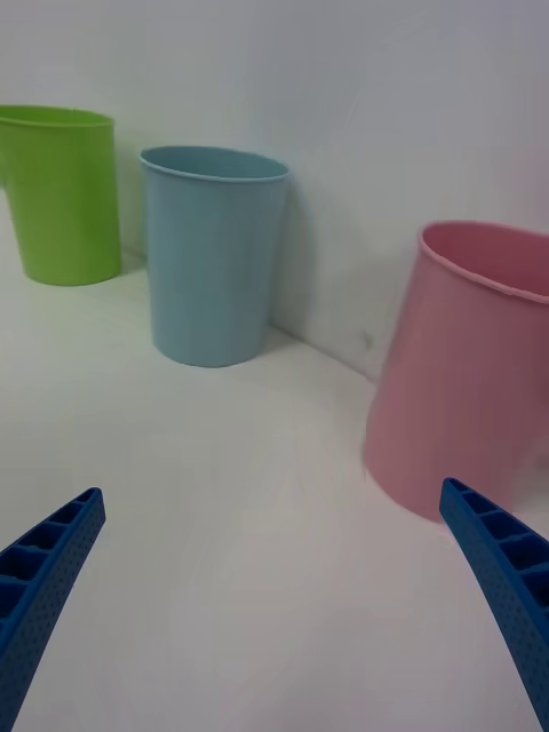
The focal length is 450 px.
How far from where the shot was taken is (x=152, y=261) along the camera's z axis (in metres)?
0.502

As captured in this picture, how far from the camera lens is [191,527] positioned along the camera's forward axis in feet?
1.190

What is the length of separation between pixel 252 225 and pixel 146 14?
0.360 metres

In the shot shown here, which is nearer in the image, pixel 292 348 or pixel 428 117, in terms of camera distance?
pixel 428 117

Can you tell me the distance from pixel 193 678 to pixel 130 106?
0.708 meters

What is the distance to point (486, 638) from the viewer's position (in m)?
0.316

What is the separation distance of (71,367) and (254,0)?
44.8cm

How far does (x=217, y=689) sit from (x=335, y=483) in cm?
19.6

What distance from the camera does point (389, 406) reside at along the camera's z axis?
1.274 ft

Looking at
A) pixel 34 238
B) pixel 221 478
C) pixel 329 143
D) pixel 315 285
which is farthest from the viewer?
pixel 34 238

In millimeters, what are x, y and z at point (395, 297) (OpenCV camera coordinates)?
(142, -81, 509)

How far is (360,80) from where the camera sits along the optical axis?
440 mm

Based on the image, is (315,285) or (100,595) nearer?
(100,595)

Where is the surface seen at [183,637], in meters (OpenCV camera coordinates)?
(-0.057, 0.177, 0.294)

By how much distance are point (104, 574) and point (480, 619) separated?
0.908ft

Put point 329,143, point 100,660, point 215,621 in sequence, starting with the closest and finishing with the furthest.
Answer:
point 100,660
point 215,621
point 329,143

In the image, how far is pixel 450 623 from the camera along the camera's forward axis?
32.2 centimetres

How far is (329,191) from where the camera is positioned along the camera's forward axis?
0.507 metres

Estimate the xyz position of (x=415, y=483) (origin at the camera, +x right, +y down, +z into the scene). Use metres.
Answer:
(0.125, 0.097, 0.383)

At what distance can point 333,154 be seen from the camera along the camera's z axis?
48.8cm

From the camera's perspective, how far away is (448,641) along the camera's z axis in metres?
0.312

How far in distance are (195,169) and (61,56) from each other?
1.265 ft

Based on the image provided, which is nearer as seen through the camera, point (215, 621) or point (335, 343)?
point (215, 621)
